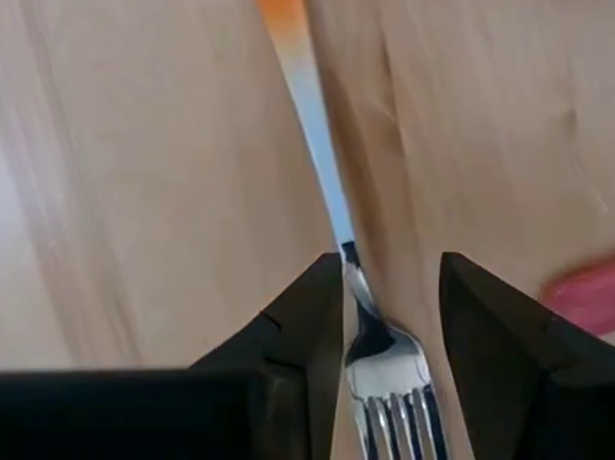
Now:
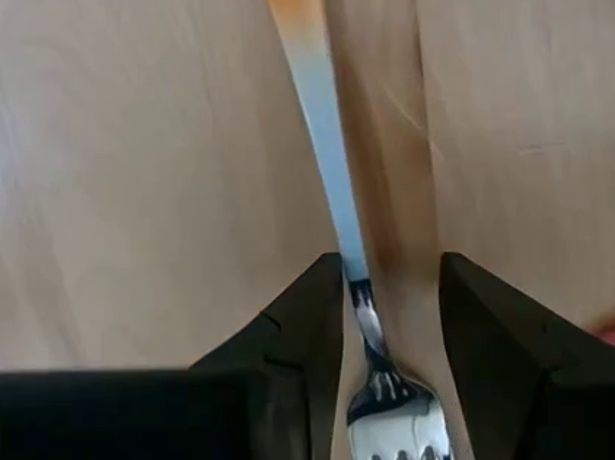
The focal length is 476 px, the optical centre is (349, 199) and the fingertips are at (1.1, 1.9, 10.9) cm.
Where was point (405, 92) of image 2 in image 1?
[378, 89]
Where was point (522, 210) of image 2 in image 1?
[480, 183]
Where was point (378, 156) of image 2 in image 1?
[359, 141]
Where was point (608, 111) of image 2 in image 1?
[542, 98]
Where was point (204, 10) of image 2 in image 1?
[219, 36]
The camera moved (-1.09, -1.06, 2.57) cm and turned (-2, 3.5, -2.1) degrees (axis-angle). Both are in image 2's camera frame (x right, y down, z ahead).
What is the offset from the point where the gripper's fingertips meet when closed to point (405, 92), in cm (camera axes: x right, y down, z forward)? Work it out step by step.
Same point in image 1: (378, 89)
Lens distortion: small
With the camera's turn undone = (378, 89) rotated by (2, -3.5, 2.1) degrees = (353, 72)
Disparity in x = 353 - 405 = -52 px
Pixels from centre = 353 - 349 = 4 px
Depth = (focal length * move right - pixels from centre * move ahead) / disparity = (476 * (-1.09) - 4 * 2.57) / (-52) = (-518.84 - 10.28) / (-52) = -529.12 / (-52) = 10.2 cm
Right of the camera = (x - centre x) * depth / focal length = (405 - 349) * 10.2 / 476 = 1.2 cm
Down from the camera = (y - centre y) * depth / focal length = (92 - 199) * 10.2 / 476 = -2.3 cm
From the fingertips = (right, down, depth) - fingertips = (1.2, -2.3, 10.2) - (1.1, 1.9, 10.9) = (0.1, -4.2, -0.7) cm
Between the fingers? no
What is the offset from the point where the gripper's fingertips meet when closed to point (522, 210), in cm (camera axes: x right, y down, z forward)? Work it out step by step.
Same point in image 1: (480, 183)
Lens distortion: small
With the camera's turn undone = (480, 183) rotated by (2, -3.5, 2.1) degrees = (450, 171)
Disparity in x = 450 - 522 = -72 px
Pixels from centre = 450 - 349 = 101 px
Depth = (focal length * move right - pixels from centre * move ahead) / disparity = (476 * (-1.09) - 101 * 2.57) / (-72) = (-518.84 - 259.57) / (-72) = -778.41 / (-72) = 10.8 cm
Right of the camera = (x - centre x) * depth / focal length = (522 - 349) * 10.8 / 476 = 3.9 cm
Down from the camera = (y - centre y) * depth / focal length = (210 - 199) * 10.8 / 476 = 0.2 cm
From the fingertips = (right, down, depth) - fingertips = (3.9, 0.2, 10.8) - (1.1, 1.9, 10.9) = (2.8, -1.7, -0.1) cm
Between the fingers? maybe
